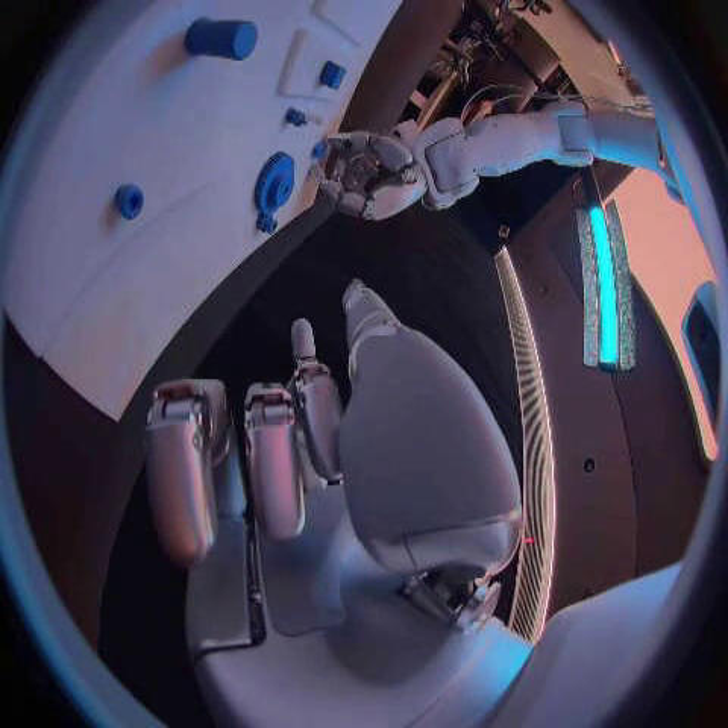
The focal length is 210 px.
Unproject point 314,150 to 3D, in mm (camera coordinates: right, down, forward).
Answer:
(-61, -240, 223)

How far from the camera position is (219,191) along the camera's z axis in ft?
0.413

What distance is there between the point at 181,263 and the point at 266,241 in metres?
0.166

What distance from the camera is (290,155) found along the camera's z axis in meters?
0.186

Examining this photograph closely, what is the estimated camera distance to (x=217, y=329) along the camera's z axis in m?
0.267

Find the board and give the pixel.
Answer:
[182,228]

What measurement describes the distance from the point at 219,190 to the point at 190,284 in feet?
0.251

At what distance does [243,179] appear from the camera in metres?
0.144

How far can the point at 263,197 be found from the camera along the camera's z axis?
17.6 centimetres

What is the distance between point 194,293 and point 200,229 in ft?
0.195

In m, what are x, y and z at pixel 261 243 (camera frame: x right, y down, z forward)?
(-0.135, -0.135, 0.248)

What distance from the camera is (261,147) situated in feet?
0.452

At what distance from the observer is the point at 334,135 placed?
23.6 centimetres

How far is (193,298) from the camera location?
0.167m
